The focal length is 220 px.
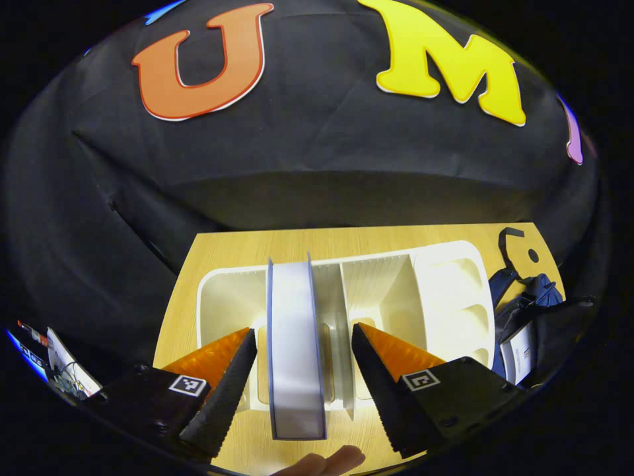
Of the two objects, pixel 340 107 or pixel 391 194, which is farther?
pixel 391 194

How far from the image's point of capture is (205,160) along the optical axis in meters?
0.348

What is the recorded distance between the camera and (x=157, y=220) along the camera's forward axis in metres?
0.491

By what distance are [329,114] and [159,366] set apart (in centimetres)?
64.7

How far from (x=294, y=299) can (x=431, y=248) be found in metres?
0.173

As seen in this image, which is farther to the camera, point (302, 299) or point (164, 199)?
point (164, 199)

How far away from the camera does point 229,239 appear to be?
489 mm

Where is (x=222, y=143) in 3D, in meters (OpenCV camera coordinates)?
(-0.172, -0.203, 0.325)

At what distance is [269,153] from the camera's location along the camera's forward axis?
1.145 feet

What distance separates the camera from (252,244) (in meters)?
0.479

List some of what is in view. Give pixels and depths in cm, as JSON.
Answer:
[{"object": "cream bookshelf rack", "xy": [447, 291], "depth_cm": 20.2}, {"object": "white book", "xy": [294, 350], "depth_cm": 11.4}]

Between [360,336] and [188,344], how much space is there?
0.374 metres

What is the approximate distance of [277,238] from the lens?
48.7 cm

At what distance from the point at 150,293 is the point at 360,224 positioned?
0.765 metres

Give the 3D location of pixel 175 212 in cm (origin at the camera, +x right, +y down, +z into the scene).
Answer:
(-38.9, -8.2, 47.8)

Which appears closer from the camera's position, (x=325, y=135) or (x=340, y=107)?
(x=340, y=107)

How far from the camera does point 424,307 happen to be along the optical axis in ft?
0.641

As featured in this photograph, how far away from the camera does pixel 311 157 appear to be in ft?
1.170
